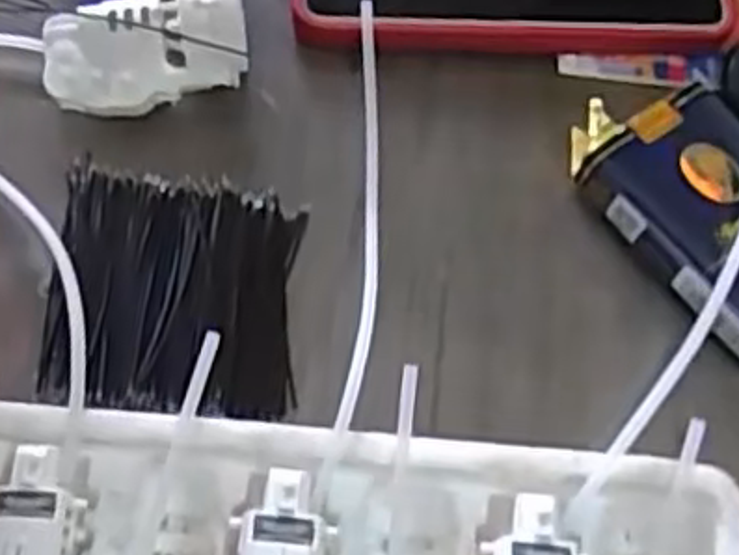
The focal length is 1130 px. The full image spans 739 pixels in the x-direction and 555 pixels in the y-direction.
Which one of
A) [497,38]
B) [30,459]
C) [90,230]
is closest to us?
[30,459]

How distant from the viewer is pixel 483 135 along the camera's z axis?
1.311 feet

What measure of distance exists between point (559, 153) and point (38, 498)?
0.21m

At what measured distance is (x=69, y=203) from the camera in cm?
36.8

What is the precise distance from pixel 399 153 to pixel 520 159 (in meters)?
0.04

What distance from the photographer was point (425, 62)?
1.341ft

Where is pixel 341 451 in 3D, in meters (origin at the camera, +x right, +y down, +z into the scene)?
(-0.008, 0.047, 0.306)

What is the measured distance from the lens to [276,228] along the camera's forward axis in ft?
1.24

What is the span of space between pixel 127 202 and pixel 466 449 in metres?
0.14

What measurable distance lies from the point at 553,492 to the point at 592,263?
100 millimetres

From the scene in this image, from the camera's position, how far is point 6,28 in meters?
0.39

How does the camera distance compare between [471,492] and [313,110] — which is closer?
[471,492]

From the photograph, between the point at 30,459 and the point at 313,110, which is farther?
the point at 313,110

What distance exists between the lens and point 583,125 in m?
0.39

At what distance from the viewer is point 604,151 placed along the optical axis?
0.38m

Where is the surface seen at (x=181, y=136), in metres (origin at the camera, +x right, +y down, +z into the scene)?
(-0.066, -0.049, 0.391)

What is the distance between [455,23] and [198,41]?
0.307 ft

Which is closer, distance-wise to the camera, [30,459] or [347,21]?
[30,459]

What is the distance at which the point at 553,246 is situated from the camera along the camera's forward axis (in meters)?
0.39

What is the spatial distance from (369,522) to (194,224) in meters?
0.11

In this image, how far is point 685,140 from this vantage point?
38.0 centimetres

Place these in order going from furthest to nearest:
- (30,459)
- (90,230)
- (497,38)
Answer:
(497,38) > (90,230) > (30,459)

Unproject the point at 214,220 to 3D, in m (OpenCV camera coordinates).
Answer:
(-0.050, -0.019, 0.368)
